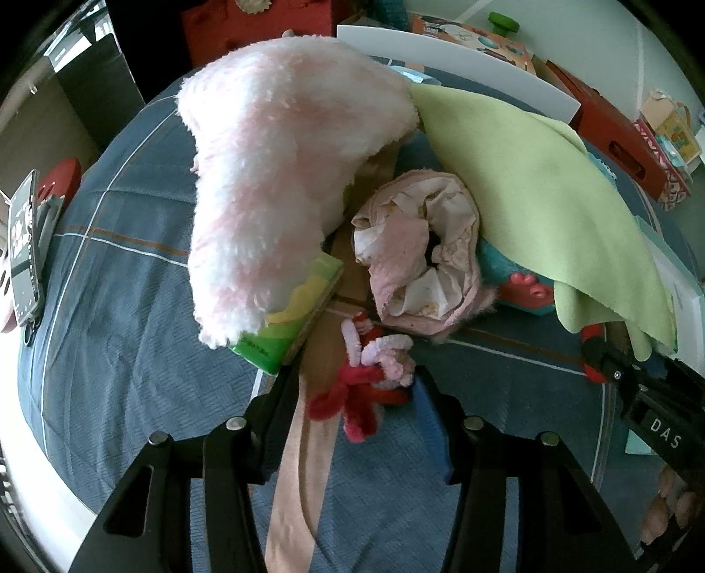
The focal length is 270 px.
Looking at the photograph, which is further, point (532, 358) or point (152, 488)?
point (532, 358)

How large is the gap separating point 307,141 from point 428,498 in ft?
0.528

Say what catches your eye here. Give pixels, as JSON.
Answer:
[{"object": "bed", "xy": [110, 264]}]

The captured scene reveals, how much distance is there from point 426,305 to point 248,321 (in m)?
0.081

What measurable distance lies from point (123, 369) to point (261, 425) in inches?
4.94

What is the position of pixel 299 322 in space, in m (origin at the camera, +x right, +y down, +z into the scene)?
(-0.023, 0.008, 0.118)

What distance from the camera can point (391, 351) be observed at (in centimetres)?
10.8

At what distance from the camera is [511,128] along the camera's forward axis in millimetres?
68

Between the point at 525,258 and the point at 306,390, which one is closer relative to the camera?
the point at 525,258

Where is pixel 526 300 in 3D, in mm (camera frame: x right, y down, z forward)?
(92, -2, 122)

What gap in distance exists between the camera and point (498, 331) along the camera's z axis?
0.453 ft

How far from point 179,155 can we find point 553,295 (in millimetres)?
281

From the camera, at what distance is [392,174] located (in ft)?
0.552

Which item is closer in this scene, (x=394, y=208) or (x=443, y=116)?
(x=443, y=116)

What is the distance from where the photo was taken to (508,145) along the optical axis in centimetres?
7.1

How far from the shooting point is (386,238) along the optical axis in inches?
4.46

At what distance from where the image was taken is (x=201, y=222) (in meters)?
0.061

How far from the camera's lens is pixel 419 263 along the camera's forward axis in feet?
0.383
